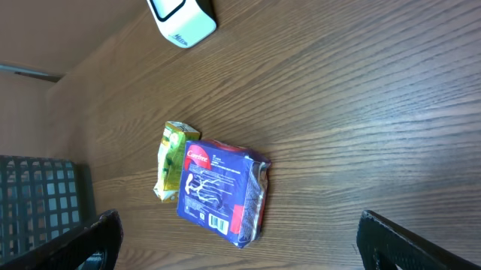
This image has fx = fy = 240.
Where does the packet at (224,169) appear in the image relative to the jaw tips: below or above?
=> Above.
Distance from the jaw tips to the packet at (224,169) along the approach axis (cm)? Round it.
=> About 20 centimeters.
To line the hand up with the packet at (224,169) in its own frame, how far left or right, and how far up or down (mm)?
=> Left: 19 millimeters; down: 104 millimeters.
